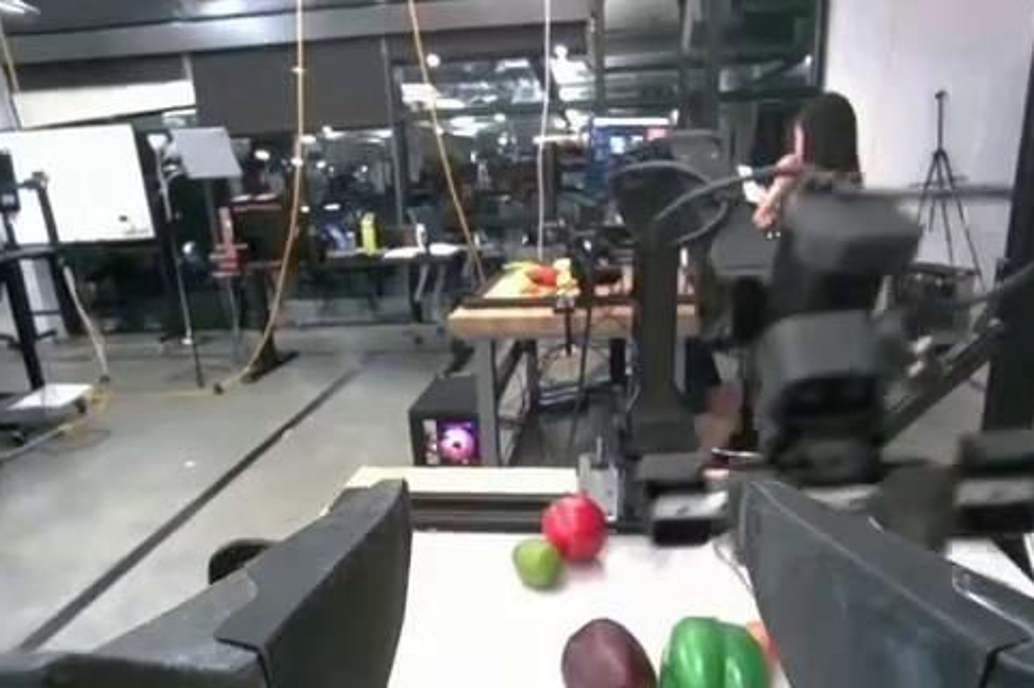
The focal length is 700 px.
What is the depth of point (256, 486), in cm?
283.6
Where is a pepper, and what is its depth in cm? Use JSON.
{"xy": [712, 676], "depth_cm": 48.3}
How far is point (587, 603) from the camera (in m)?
0.675
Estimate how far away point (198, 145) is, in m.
3.943
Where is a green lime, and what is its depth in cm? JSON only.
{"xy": [536, 557], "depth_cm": 69.0}
